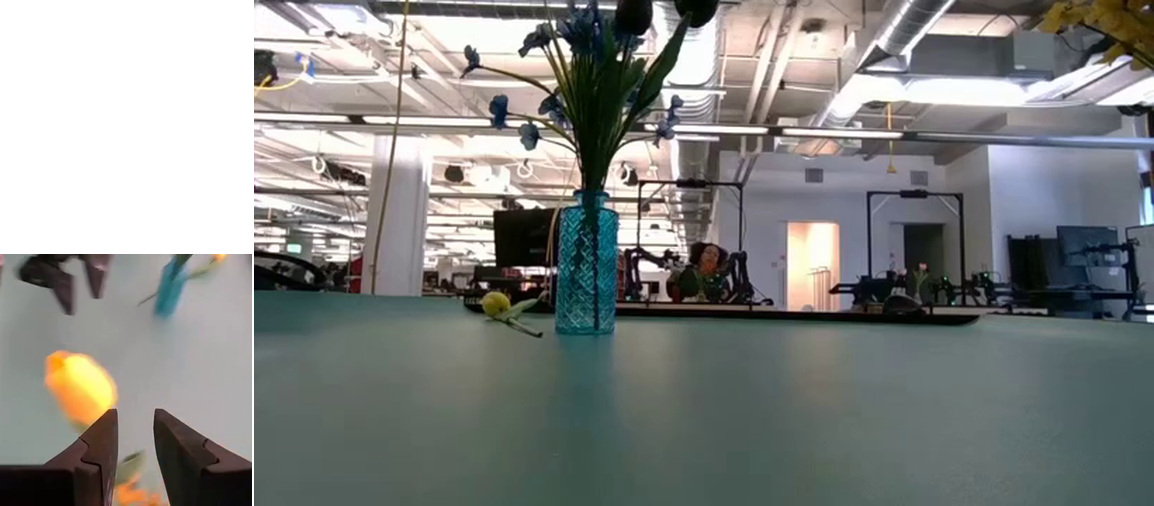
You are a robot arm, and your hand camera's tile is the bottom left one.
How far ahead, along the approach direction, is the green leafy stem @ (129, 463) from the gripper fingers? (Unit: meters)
Along where the gripper points, the separation between its tips and the green leafy stem @ (129, 463) is 0.249 meters.

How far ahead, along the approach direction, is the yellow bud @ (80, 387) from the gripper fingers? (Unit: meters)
Along where the gripper points, the separation between its tips and the yellow bud @ (80, 387) is 0.017 meters.

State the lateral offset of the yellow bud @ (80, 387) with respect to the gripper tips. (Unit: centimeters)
Measured sideways from the fingers, the position of the yellow bud @ (80, 387) is 3.0 centimeters left.

